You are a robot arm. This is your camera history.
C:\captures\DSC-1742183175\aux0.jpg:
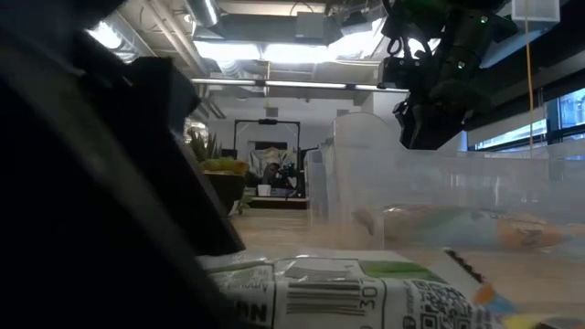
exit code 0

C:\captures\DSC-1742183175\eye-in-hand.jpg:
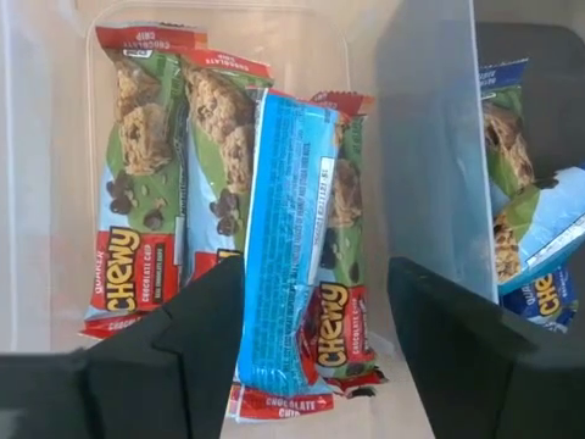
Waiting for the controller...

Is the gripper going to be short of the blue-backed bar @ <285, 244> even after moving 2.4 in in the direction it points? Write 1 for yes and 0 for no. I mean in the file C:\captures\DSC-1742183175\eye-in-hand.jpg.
0

